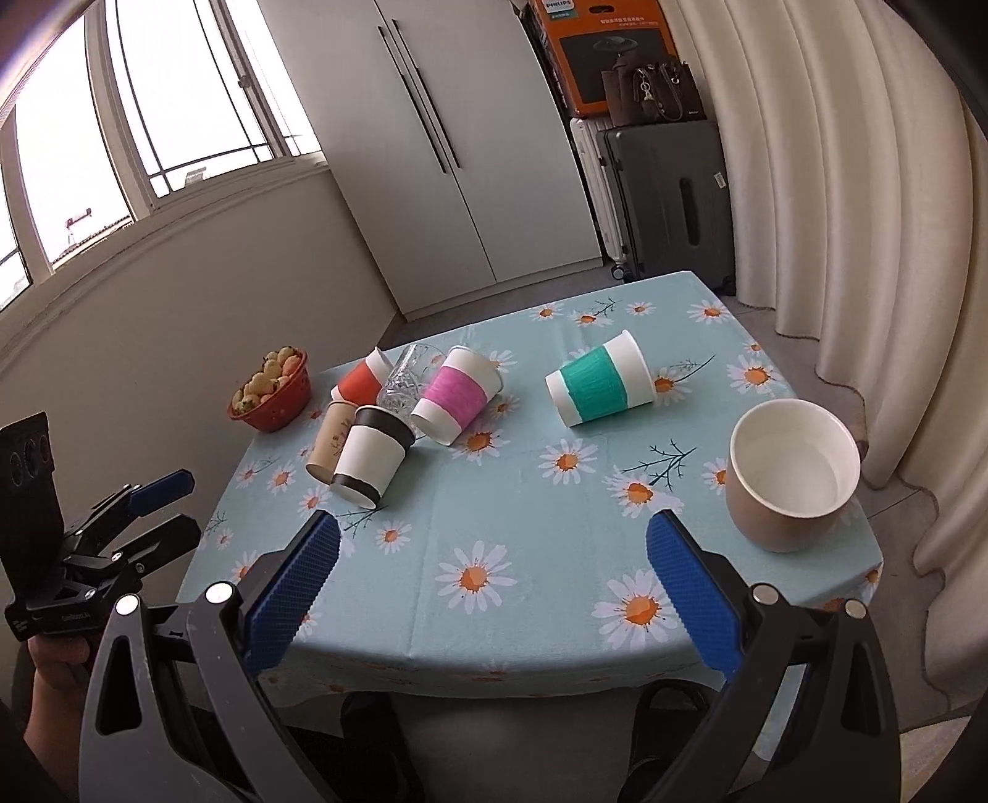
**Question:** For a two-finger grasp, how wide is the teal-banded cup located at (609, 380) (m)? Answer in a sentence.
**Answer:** For the teal-banded cup located at (609, 380), the width is 0.059 meters.

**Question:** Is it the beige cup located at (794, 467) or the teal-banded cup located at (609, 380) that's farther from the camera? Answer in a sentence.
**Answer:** Between the beige cup located at (794, 467) and the teal-banded cup located at (609, 380), the object deeper in the scene is the teal-banded cup.

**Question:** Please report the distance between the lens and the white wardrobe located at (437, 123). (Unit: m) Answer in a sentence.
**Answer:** The depth of the white wardrobe located at (437, 123) is 1.204 meters.

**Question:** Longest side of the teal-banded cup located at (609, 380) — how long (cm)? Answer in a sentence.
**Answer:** The estimated length of the teal-banded cup located at (609, 380) is 9.0 centimeters.

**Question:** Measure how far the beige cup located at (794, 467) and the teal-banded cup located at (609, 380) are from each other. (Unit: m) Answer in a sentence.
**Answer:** The teal-banded cup located at (609, 380) lies at a distance from the beige cup located at (794, 467) of about 0.177 meters.

